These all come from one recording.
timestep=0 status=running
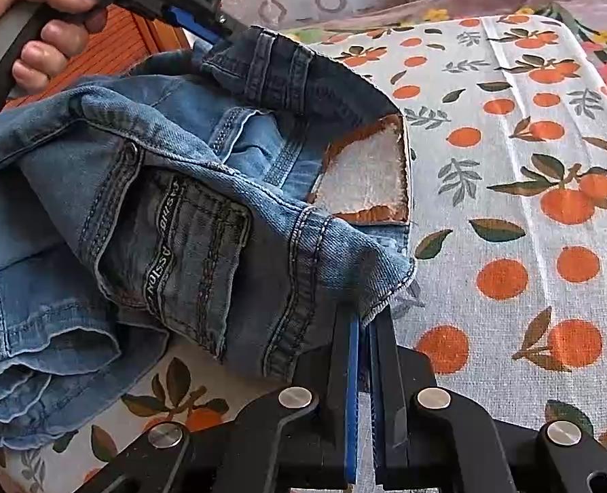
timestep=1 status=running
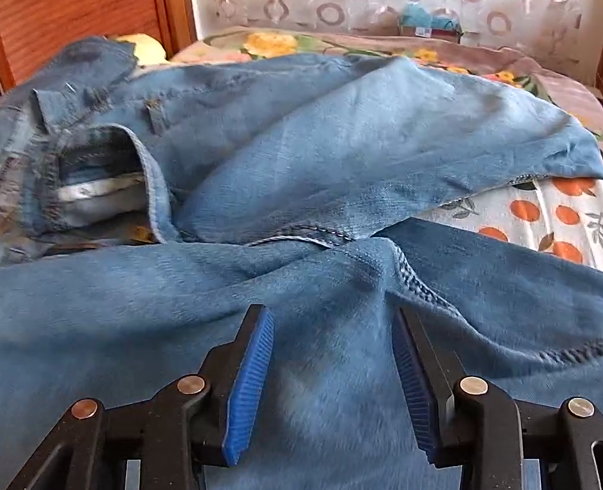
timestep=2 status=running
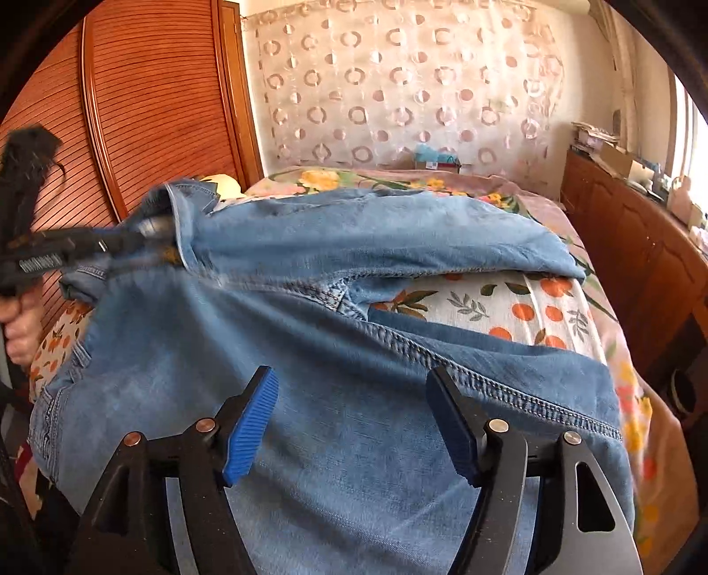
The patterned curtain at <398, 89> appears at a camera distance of 138.2 centimetres.
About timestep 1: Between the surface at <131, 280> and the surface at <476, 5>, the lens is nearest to the surface at <131, 280>.
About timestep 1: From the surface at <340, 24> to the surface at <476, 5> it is 71.7 centimetres.
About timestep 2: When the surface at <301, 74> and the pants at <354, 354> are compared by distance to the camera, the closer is the pants at <354, 354>.
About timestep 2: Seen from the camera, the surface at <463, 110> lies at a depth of 137.0 centimetres.
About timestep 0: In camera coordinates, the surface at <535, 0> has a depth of 101.5 centimetres.
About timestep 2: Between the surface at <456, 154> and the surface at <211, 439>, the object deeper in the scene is the surface at <456, 154>.
